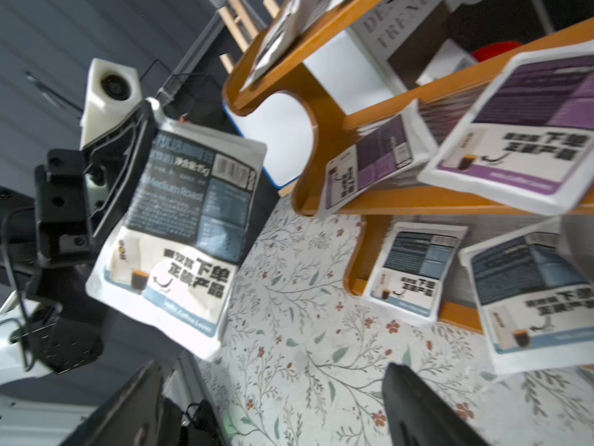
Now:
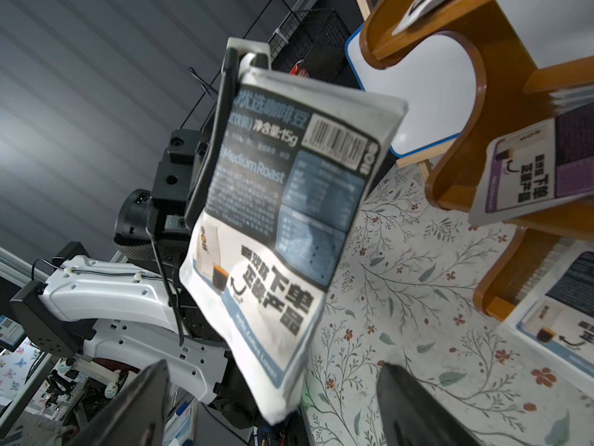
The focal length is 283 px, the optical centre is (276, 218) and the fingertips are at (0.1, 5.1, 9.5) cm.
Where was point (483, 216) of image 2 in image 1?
[325, 212]
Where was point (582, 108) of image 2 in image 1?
[367, 136]
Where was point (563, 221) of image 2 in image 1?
[373, 205]
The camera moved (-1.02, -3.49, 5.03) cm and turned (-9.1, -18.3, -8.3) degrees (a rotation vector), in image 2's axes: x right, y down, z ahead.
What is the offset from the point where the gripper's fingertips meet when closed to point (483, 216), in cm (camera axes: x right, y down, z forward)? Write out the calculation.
Same point in image 1: (325, 212)
Lens distortion: small
With the camera's turn undone = (325, 212) rotated by (9.1, 18.3, 8.3) degrees = (433, 178)
Parallax in x = 433 − 483 = -50 px
Pixels from centre = 433 − 276 = 157 px
Depth = (focal length × move right − pixels from centre × move ahead) ÷ parallax = (283 × (-1.02) − 157 × 5.03) ÷ (-50) = (-288.66 − 789.71) ÷ (-50) = -1078.37 ÷ (-50) = 21.6 cm
Right of the camera = (x − centre x) × depth ÷ focal length = (483 − 276) × 21.6 ÷ 283 = 15.8 cm
Down from the camera = (y − centre y) × depth ÷ focal length = (216 − 218) × 21.6 ÷ 283 = -0.2 cm
Offset = (right, down, depth) − fingertips = (15.8, -0.2, 21.6) − (0.1, 5.1, 9.5) = (15.7, -5.3, 12.1) cm
Would the fingertips close on that exact spot? no
